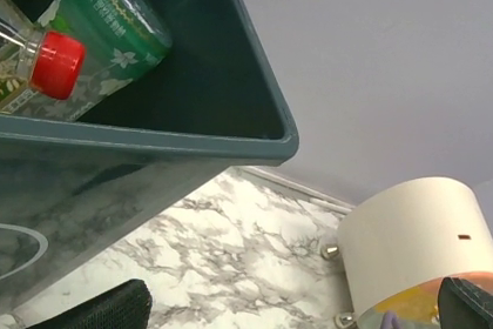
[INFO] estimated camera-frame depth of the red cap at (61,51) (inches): 10.3
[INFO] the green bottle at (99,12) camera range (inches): 11.3
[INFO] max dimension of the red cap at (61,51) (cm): 3.2
